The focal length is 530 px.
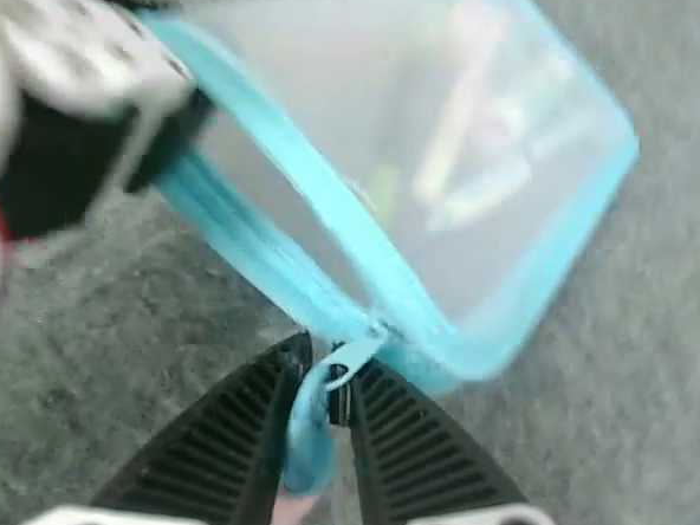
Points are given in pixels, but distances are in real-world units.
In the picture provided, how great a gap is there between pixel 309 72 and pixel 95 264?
0.123 meters

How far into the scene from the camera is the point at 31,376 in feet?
0.657

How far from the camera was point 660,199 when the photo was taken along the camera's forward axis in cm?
28.0

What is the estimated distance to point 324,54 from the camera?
24.8 cm

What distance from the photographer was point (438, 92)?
0.251 m

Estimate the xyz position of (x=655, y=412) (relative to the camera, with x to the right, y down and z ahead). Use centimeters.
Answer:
(14.7, 7.2, 25.3)

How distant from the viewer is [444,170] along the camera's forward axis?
0.237 m

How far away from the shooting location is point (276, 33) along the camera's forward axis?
0.248 meters

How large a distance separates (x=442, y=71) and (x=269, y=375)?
0.662 ft

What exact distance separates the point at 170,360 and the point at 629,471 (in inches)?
8.26

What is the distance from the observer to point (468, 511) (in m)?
0.080

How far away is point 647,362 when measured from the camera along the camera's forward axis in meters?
0.258

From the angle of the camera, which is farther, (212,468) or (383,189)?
(383,189)

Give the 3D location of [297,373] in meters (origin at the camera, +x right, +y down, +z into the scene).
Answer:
(-0.012, 0.024, 0.118)

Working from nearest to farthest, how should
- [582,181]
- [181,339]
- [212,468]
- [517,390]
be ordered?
[212,468] < [181,339] < [517,390] < [582,181]

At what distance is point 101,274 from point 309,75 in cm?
12.3

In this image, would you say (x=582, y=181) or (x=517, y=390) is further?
(x=582, y=181)

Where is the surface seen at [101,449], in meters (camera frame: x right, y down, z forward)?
(-0.092, 0.069, 0.199)

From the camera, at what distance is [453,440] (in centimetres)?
9.6

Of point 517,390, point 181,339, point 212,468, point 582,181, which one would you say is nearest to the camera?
point 212,468

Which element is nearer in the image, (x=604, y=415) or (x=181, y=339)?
(x=181, y=339)

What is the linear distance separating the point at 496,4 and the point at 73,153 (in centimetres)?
25.2
